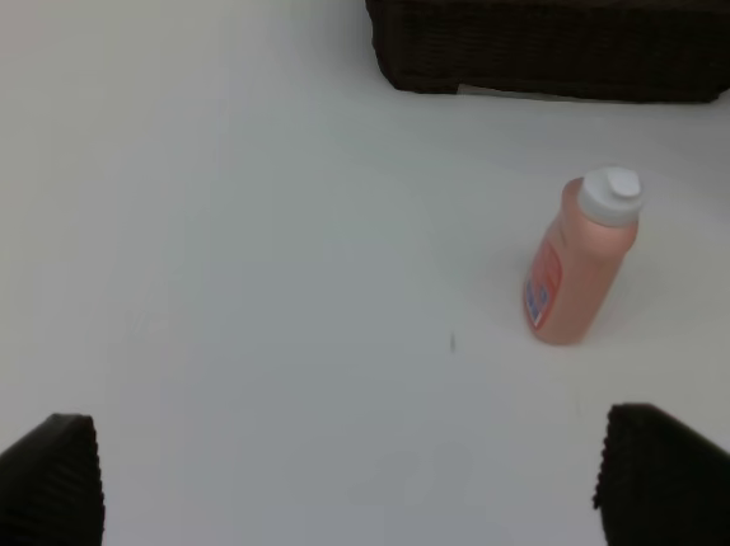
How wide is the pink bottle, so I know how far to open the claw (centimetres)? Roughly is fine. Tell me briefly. Somewhere near 4 centimeters.
